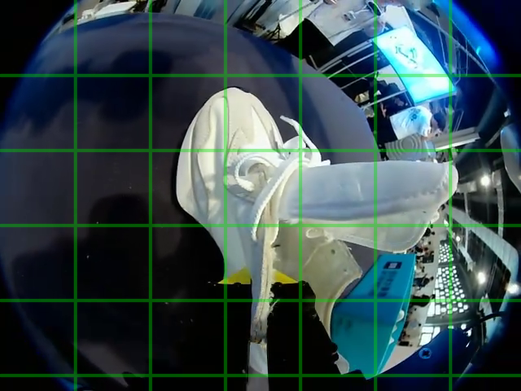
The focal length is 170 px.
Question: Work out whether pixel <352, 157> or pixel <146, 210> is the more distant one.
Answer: pixel <352, 157>

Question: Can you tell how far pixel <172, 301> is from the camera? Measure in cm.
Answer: 13.2

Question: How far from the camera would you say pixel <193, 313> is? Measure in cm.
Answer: 14.0

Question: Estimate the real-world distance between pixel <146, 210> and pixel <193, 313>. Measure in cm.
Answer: 11.5

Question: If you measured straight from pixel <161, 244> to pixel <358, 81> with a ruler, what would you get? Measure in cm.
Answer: 348.8

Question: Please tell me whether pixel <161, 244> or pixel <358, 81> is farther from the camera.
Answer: pixel <358, 81>

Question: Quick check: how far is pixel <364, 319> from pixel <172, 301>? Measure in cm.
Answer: 30.9

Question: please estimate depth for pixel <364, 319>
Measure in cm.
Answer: 21.0

